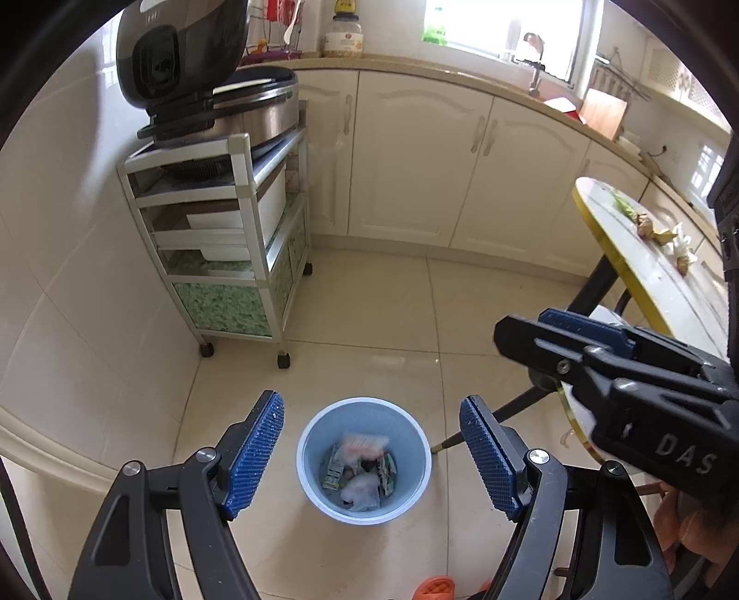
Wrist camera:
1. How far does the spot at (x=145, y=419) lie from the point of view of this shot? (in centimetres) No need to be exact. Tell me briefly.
The spot at (x=145, y=419) is at a depth of 53 centimetres.
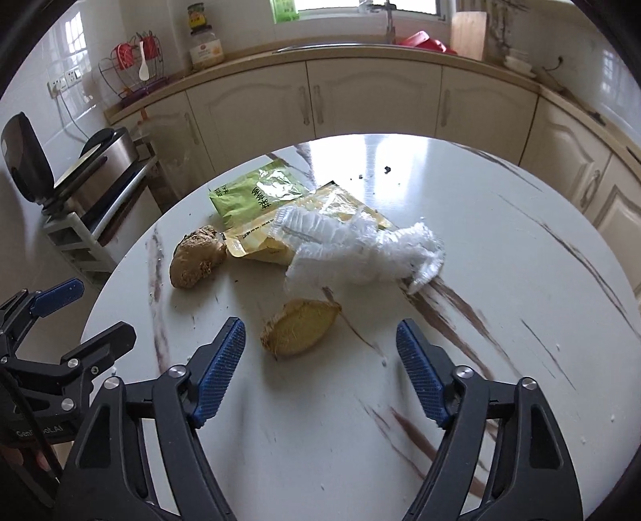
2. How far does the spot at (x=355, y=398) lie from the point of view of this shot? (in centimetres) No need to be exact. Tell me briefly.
The spot at (x=355, y=398) is at a depth of 11 centimetres.
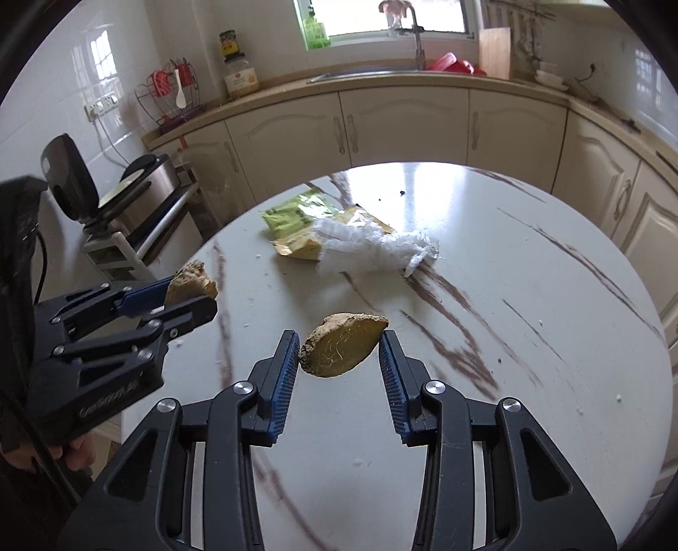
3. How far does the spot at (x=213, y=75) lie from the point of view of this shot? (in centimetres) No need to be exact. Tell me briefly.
The spot at (x=213, y=75) is at a depth of 88 centimetres.
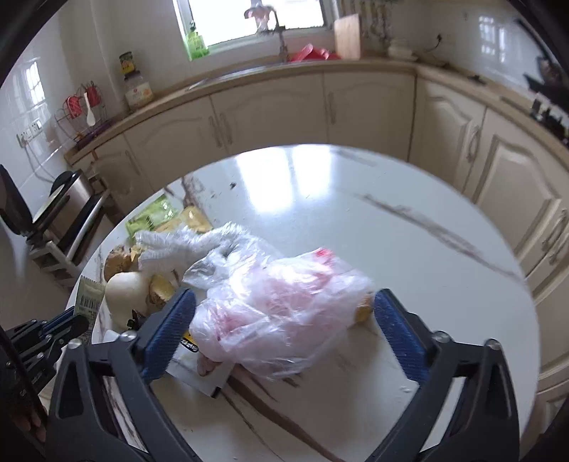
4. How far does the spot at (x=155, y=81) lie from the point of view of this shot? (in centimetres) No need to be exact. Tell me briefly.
The spot at (x=155, y=81) is at a depth of 93 centimetres.
